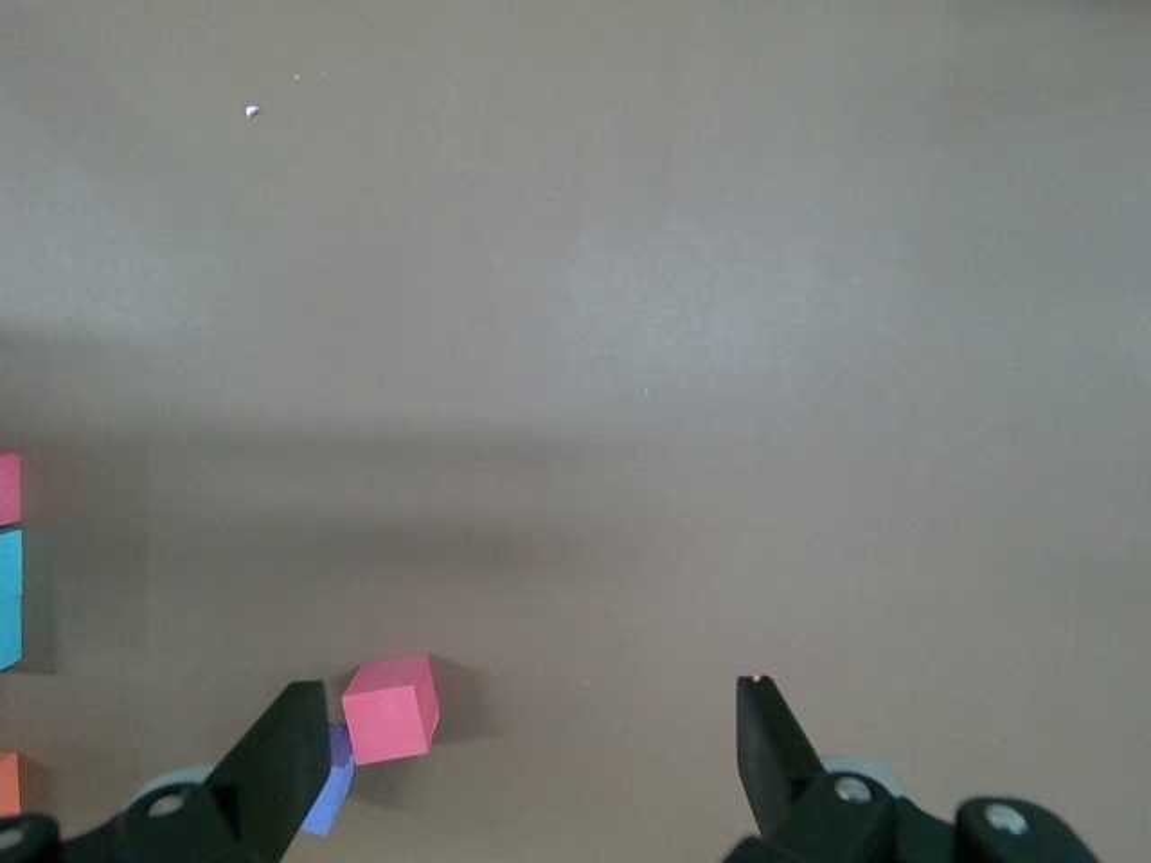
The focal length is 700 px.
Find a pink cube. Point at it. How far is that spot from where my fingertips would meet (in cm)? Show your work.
Where the fingertips would meet: at (533, 687), depth ≈ 16.4 cm
Pink cube: at (389, 696), depth ≈ 54.7 cm
Ahead = object depth − fingertip depth = 54.7 − 16.4 = 38.3 cm
Right of the fingertips ≈ -13.9 cm
Down from the fingertips ≈ 14.7 cm
Straight-line distance = √(ahead² + right² + down²) = √(38.3² + (-13.9)² + 14.7²) = 43.3 cm
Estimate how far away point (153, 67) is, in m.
0.558
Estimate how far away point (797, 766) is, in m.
0.114
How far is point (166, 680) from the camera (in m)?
0.609
